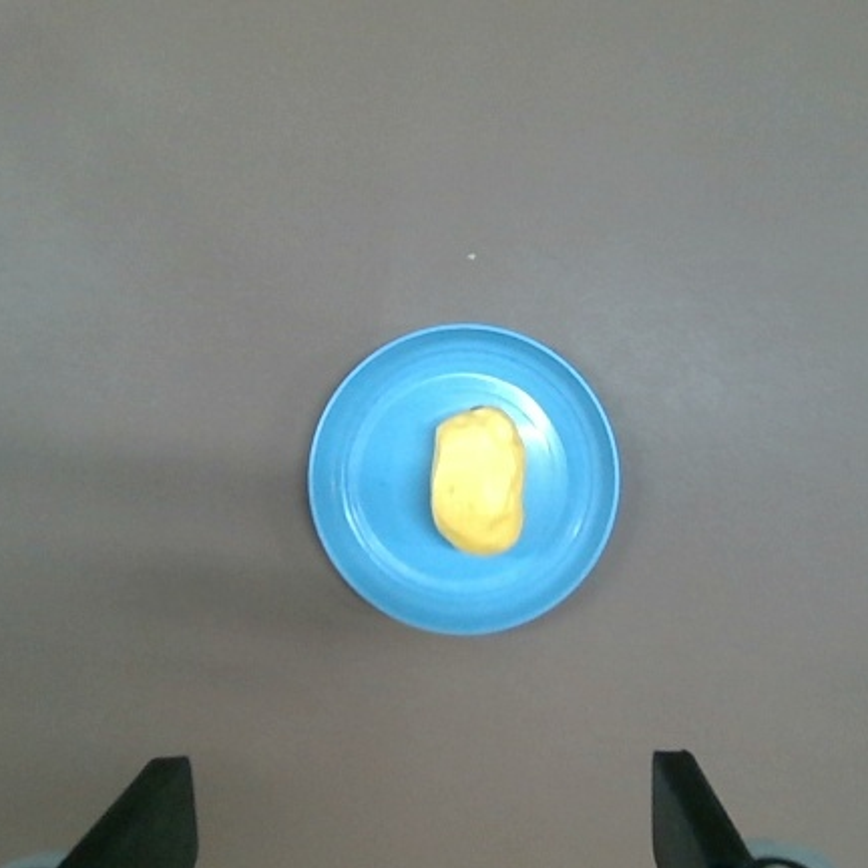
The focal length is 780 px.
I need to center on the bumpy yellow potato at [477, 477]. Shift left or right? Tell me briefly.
To line up with the bumpy yellow potato at [477, 477], the gripper must shift right.
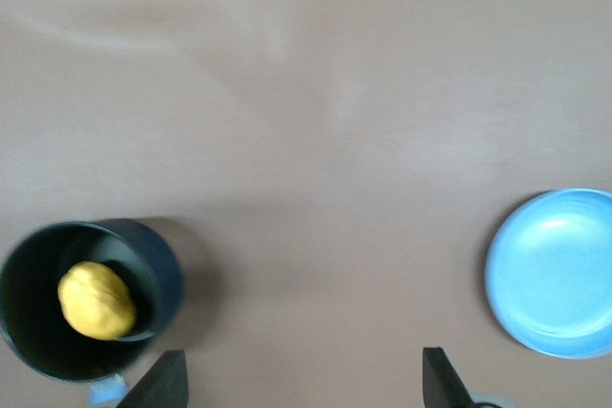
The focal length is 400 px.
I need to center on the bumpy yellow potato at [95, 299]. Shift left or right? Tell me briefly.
To line up with the bumpy yellow potato at [95, 299], the gripper must shift left.
